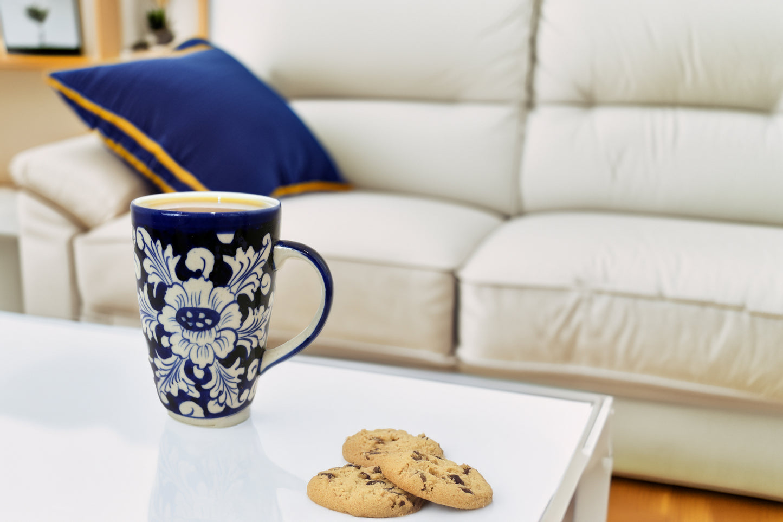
Input: Roughly how long would you say the chocolate chip cookie at (360, 492) is?
[A] 0.034m [B] 0.104m [C] 0.059m [D] 0.019m
Output: C
Input: Looking at the blue and white ceramic mug, how wide is it?
[A] 0.071m [B] 0.395m [C] 0.126m [D] 0.223m
Output: C
Input: Distance, the chocolate chip cookie at (360, 492) to the blue and white ceramic mug at (214, 298)?
[A] 0.061m [B] 0.127m [C] 0.088m [D] 0.184m
Output: B
